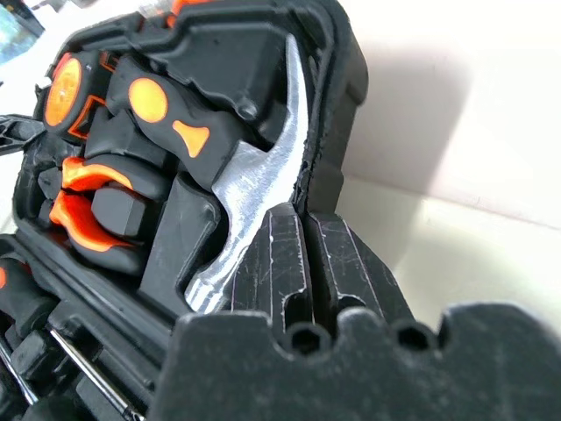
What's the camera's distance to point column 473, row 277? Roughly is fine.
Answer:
I'd say 4 inches.
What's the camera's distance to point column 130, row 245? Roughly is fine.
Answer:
I'd say 6 inches.
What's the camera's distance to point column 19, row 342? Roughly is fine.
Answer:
I'd say 7 inches.
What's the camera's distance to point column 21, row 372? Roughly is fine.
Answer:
I'd say 6 inches.
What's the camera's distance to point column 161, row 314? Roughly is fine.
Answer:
I'd say 5 inches.
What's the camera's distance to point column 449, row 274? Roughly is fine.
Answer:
I'd say 4 inches.
